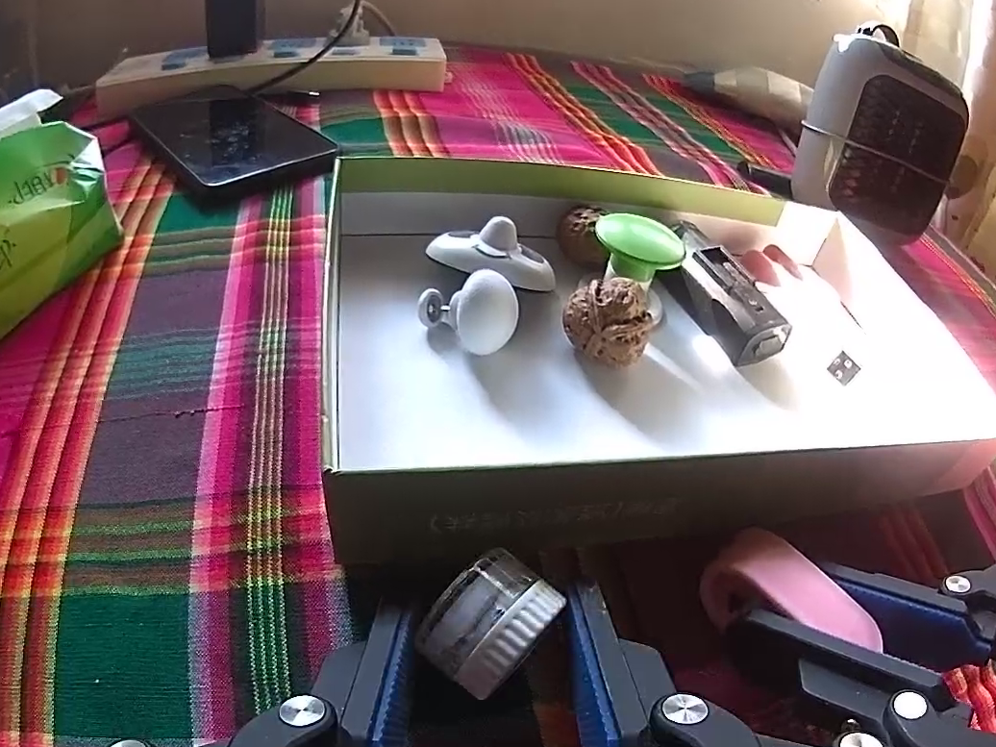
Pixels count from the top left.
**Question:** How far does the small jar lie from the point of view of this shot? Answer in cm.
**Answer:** 10.3 centimetres

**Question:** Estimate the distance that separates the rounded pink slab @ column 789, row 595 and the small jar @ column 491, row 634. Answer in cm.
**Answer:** 7.0 centimetres

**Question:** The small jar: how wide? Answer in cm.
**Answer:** 2.6 centimetres

